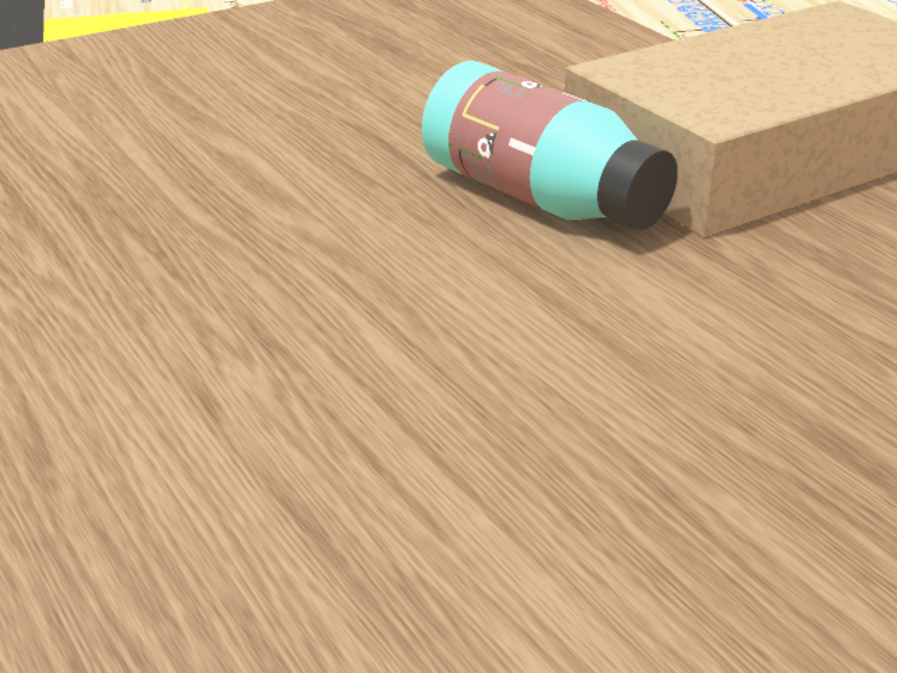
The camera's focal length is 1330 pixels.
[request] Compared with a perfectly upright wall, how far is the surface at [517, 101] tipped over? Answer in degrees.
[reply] 65
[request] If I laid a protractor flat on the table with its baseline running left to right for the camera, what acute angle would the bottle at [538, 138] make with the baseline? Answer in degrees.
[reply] 45
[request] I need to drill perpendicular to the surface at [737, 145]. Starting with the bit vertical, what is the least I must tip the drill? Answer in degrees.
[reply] 89
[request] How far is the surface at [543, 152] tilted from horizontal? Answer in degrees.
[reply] 64
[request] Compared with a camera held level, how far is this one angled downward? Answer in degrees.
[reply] 32
